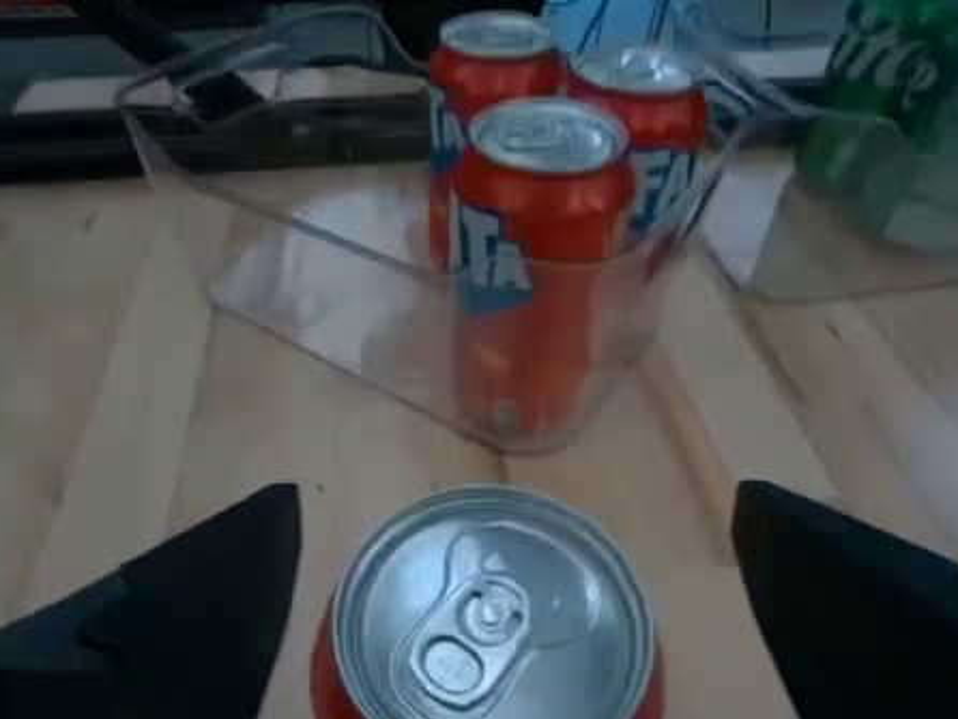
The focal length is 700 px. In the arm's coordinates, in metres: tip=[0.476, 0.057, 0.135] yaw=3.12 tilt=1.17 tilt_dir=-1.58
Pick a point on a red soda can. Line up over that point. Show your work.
Red soda can: at (488, 664)
Spot straight below the gripper: (501, 579)
Gap right in the image: about -0.003 m
Gap up in the image: about -0.016 m
Image right, in the arm's axes = (cos(yaw), sin(yaw)) = (cos(3.12), sin(3.12)) = (-1.000, 0.022)
Image up, in the arm's axes = (-sin(yaw), cos(yaw)) = (-0.022, -1.000)
Move = gap right * image right + gap up * image up = -0.003 * (-1.000, 0.022) + (-0.016) * (-0.022, -1.000) = (0.003, 0.016) m
Target = tip + move = (0.476, 0.057) + (0.003, 0.016) = (0.479, 0.073) m
Length of the move = sqrt(0.003^2 + 0.016^2) = 0.016 m
Lined up already (within 0.02 m)? 0.016 < 0.02, so yes
